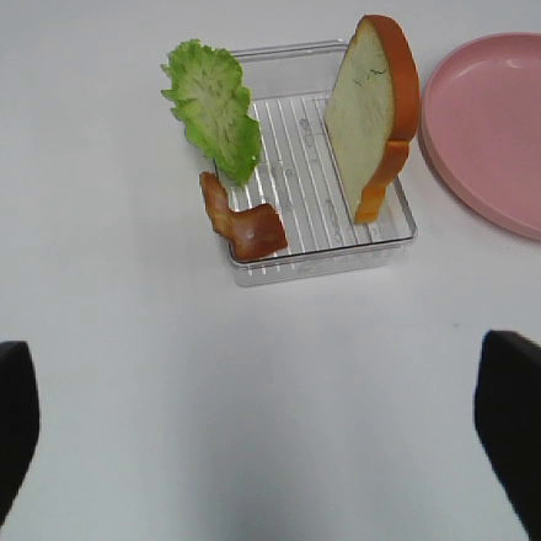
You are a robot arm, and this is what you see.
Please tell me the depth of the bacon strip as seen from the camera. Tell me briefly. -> Depth: 46.3cm.
